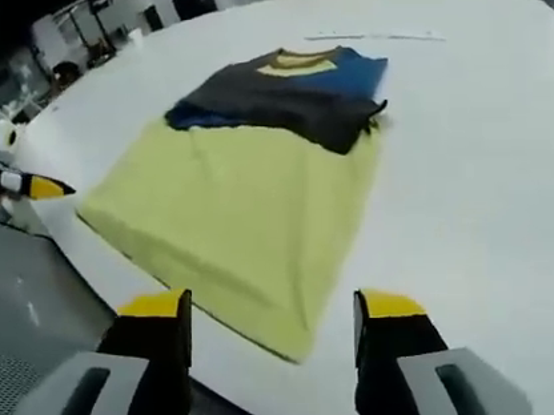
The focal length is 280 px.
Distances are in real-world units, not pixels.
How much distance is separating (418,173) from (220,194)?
0.191 metres

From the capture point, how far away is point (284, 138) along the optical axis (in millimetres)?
305

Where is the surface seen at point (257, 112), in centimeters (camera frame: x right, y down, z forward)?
(-2.5, -12.2, 34.7)

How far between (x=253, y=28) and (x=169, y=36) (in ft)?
2.026

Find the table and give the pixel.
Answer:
(517, 142)

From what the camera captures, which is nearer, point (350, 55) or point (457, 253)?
point (457, 253)

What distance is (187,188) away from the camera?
29.9 cm

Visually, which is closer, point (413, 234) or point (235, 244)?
point (413, 234)

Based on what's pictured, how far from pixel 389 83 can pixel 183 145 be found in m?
0.291

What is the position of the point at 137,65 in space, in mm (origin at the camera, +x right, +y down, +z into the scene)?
(-513, -504, 844)

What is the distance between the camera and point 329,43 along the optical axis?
1.535ft

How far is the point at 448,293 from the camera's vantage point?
0.160 meters

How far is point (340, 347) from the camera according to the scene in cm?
16.4

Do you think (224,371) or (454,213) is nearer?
(224,371)

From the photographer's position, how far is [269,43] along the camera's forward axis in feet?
1.812

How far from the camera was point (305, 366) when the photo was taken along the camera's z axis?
6.38 inches

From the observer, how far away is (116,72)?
3.049 feet

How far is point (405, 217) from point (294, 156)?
12.8cm
